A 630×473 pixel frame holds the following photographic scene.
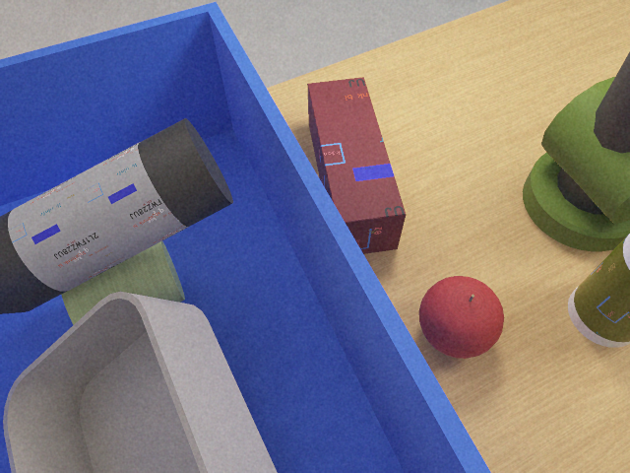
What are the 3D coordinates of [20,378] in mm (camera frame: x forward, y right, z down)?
(394, -236, 114)

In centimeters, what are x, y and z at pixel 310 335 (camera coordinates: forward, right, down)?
(48.9, -0.4, 9.8)

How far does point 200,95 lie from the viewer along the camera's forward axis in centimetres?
57.5

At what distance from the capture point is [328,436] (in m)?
0.439

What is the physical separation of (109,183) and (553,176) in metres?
0.460

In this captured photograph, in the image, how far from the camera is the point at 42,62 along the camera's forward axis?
1.539 feet

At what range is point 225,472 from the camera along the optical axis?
0.305m

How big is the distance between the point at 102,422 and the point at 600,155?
513 millimetres

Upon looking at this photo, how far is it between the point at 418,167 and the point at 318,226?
0.867 feet

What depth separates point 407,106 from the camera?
662 mm

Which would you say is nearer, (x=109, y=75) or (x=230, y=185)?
(x=109, y=75)

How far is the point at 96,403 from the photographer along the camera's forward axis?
1.437 feet

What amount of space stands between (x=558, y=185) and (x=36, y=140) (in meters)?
0.571

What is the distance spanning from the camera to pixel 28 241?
1.171 ft

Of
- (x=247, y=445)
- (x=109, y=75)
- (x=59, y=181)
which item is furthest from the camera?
(x=59, y=181)

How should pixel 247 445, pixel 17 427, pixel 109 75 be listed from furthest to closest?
pixel 109 75
pixel 17 427
pixel 247 445

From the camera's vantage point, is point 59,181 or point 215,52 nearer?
point 215,52

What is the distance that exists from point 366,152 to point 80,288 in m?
0.310

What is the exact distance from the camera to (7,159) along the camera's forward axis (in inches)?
21.04

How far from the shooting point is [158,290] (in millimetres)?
447

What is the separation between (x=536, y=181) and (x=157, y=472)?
0.473 metres

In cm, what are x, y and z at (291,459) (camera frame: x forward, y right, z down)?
(42.9, -2.0, 19.4)
